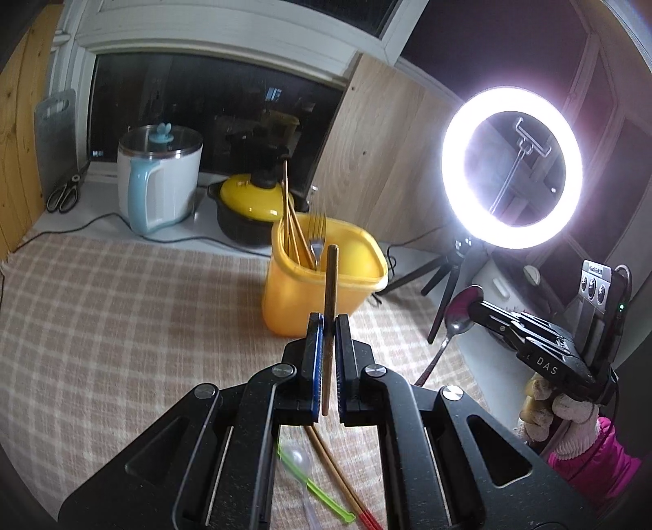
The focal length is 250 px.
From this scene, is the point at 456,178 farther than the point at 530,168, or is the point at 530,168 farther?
the point at 530,168

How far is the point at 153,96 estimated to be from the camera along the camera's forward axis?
37.1 centimetres

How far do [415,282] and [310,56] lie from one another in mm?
553

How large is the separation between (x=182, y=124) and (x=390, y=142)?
479 millimetres

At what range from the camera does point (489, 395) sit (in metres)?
0.380

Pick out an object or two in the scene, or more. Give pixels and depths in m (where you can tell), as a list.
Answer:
- single wooden chopstick [330,310]: 0.120 m
- metal spoon [462,310]: 0.206 m
- yellow holder [322,281]

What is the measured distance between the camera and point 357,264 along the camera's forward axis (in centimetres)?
35.8

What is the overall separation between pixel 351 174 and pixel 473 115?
0.300 meters

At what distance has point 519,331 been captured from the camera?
0.520ft

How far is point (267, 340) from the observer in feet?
1.075

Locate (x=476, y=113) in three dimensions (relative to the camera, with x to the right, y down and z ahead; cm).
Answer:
(21.5, -20.7, 26.9)

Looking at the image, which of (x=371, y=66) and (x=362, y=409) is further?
(x=371, y=66)

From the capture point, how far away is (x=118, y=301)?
257mm

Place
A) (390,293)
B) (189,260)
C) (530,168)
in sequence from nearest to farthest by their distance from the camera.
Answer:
(189,260) < (390,293) < (530,168)

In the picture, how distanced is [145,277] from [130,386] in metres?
0.170

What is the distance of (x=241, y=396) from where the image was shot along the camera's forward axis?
0.067 meters

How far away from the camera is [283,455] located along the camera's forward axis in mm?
216

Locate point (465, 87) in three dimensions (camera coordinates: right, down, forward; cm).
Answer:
(38.9, -47.8, 50.5)
